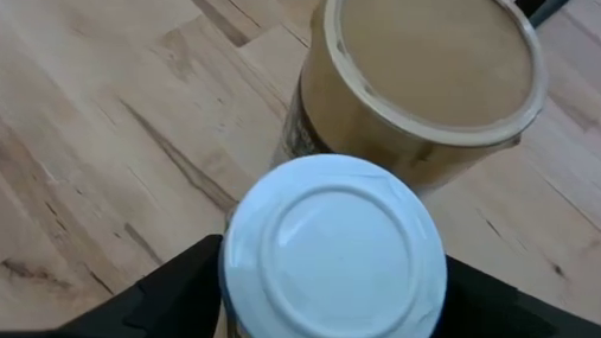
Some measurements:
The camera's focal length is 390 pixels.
[request] Is the white-lidded jar at (333, 267) in excess of 10cm from the lens?
[reply] Nope
[request] Of the surface at (168, 183) and the surface at (64, 300), which one is farther from the camera?
[reply] surface at (168, 183)
[request] Say whether the surface at (327, 326) is located less than 5.1cm from the camera that shot this.
[reply] Nope
[request] State how much farther from the camera the surface at (247, 45) is than the surface at (20, 180). In centimetres, please. Number only.
[reply] 5.6
